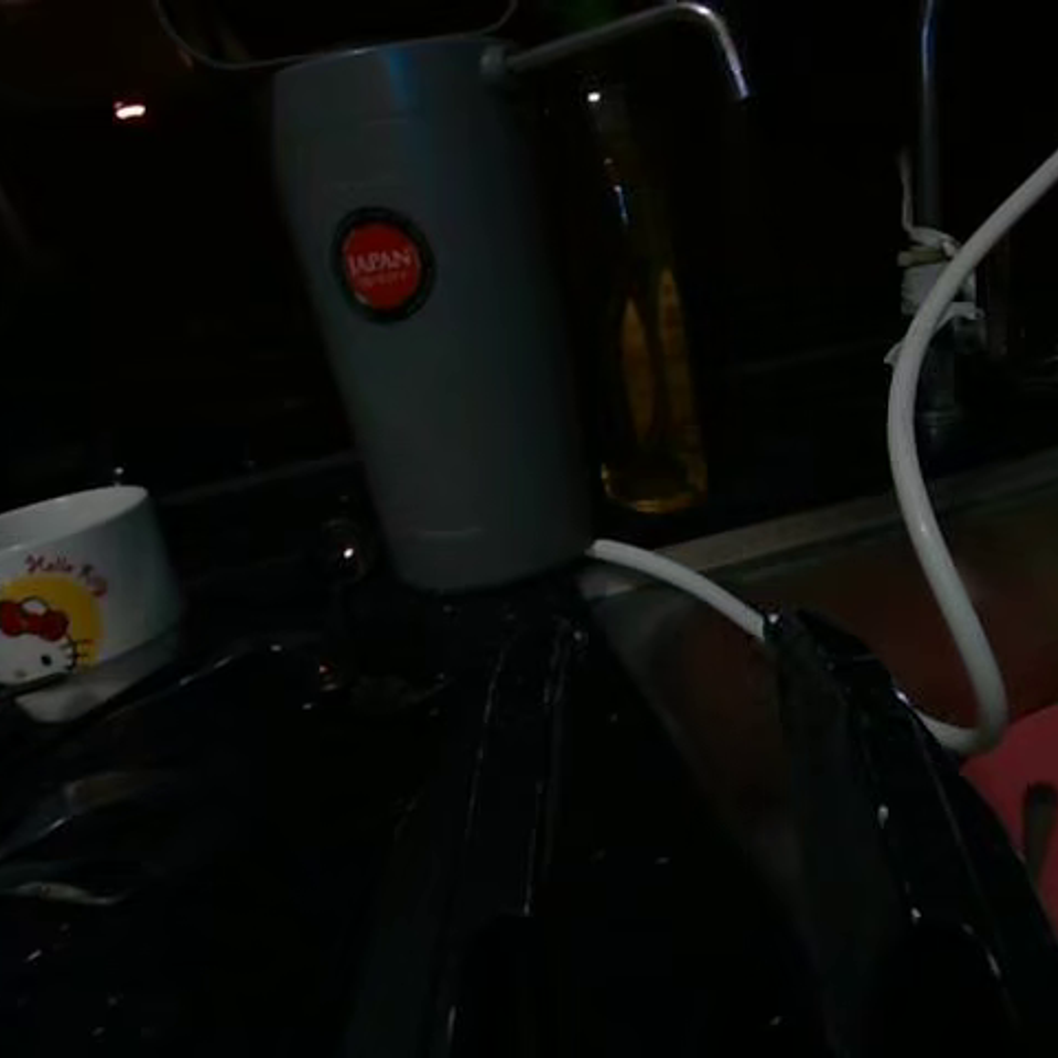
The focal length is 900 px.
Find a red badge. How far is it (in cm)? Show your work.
Pixel: (382, 252)
Edges: (353, 216), (415, 310)
Apparent size = √((415 - 353)² + (310 - 216)²) = 113 px
Actual size ≈ 4.6 cm
Distance from the camera = focal length × actual size / apparent size = 900 × 4.6 / 113 = 36.6 cm
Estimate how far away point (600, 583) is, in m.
0.477
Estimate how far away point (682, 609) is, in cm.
46.6
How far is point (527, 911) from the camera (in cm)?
6.5
